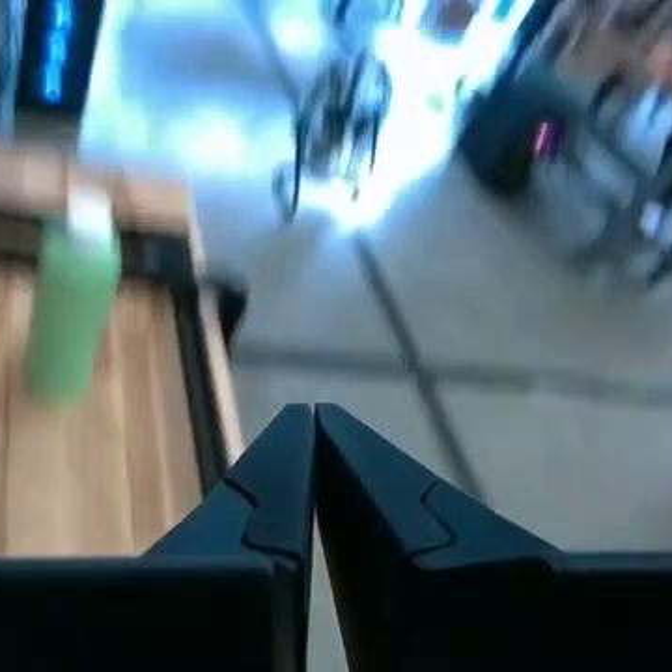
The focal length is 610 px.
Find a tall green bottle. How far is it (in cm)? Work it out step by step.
Pixel: (77, 249)
Endpoints: (36, 290), (113, 301)
Size in the image = sqrt((113 - 36)^2 + (301 - 290)^2) = 78 px
Actual size ≈ 4.9 cm
Distance = focal length * actual size / size in the image = 610 * 4.9 / 78 = 38.3 cm
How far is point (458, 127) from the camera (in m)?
3.658
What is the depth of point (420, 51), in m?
4.457
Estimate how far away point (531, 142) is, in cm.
303.2
